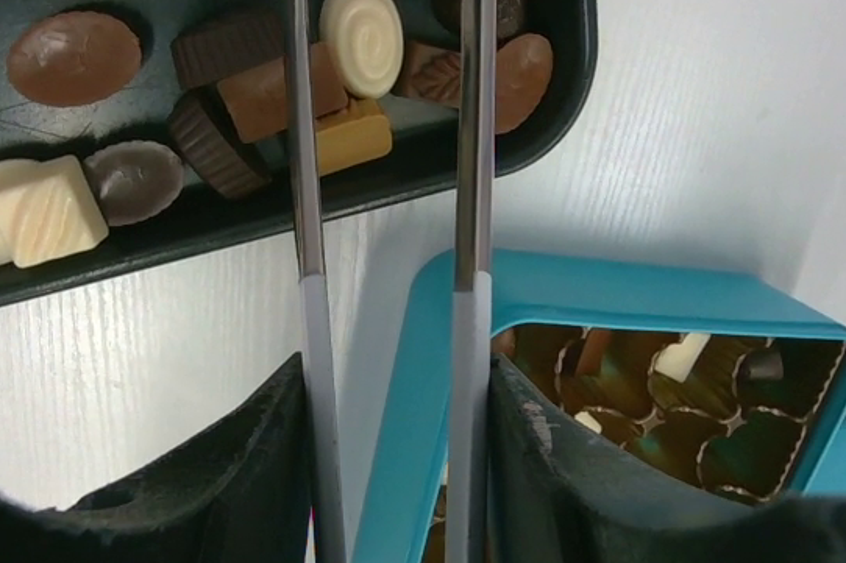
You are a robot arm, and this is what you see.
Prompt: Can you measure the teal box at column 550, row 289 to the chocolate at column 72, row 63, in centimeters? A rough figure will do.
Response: They're about 17cm apart.

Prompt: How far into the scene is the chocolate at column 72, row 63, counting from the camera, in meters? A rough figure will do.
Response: 0.19m or so.

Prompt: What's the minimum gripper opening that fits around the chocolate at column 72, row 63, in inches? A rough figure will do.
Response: Somewhere near 1in.

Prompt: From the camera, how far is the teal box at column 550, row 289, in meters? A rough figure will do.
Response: Close to 0.24m.

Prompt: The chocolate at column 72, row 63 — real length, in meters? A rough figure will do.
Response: Best guess, 0.04m.

